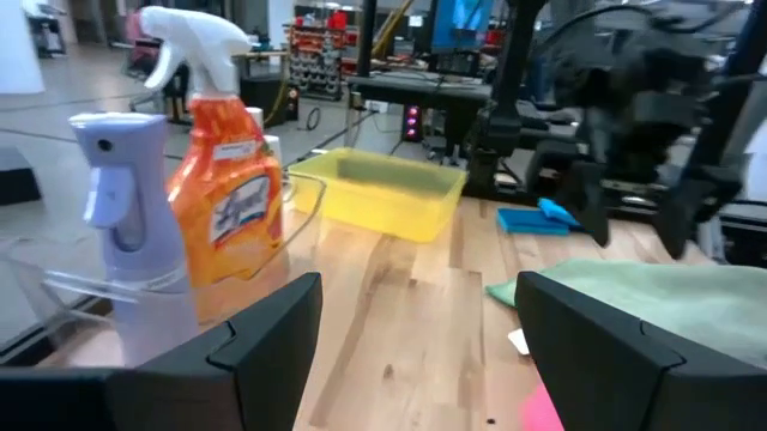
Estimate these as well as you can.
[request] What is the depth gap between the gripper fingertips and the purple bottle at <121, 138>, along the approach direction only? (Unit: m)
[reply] roughly 0.135 m
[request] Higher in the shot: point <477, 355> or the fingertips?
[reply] the fingertips
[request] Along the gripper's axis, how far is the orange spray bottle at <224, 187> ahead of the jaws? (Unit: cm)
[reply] roughly 22.6 cm
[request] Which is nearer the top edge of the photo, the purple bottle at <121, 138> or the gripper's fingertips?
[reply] the purple bottle at <121, 138>
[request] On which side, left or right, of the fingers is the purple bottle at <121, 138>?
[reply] left
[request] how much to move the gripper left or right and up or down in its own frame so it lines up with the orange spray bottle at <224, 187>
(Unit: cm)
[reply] left 15.1 cm / down 3.3 cm
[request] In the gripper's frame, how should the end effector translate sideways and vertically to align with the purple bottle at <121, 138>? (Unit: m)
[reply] left 0.169 m / up 0.022 m
